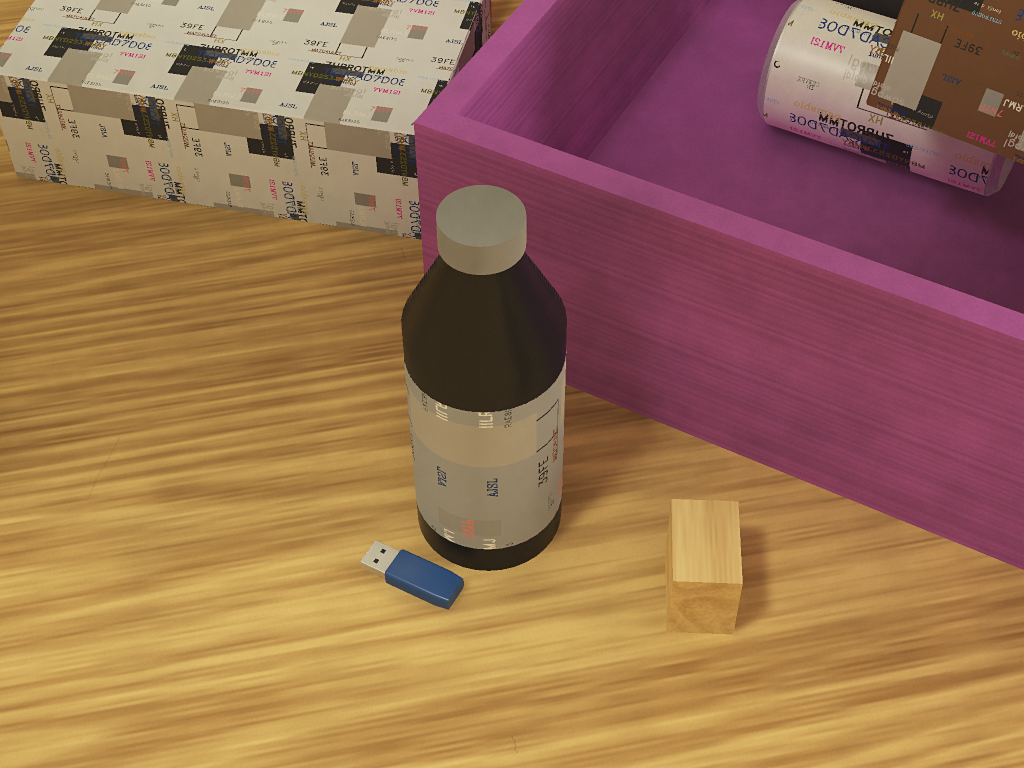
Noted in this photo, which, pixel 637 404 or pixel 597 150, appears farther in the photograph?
pixel 597 150

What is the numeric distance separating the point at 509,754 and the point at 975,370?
21.9 centimetres

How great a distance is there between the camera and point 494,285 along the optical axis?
0.528 m

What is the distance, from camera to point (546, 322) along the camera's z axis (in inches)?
21.47

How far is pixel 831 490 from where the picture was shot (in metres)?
0.652

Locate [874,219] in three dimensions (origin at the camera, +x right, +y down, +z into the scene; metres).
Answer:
(0.174, -0.079, 0.755)

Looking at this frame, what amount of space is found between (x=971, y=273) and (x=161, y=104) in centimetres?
38.3

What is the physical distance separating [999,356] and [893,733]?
0.144 m

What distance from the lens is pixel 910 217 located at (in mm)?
756

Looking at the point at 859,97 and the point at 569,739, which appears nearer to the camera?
the point at 569,739

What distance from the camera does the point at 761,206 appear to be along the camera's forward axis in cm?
76.2

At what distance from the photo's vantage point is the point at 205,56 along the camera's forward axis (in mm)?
739

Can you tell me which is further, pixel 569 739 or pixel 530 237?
pixel 530 237

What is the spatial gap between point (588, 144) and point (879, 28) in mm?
149

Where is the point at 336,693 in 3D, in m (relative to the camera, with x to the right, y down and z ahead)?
(-0.066, 0.116, 0.592)

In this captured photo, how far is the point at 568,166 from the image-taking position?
0.606 meters

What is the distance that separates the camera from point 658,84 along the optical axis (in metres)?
0.823

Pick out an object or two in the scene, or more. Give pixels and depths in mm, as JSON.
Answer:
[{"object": "block", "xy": [703, 566], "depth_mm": 586}, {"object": "plug", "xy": [413, 574], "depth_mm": 618}]
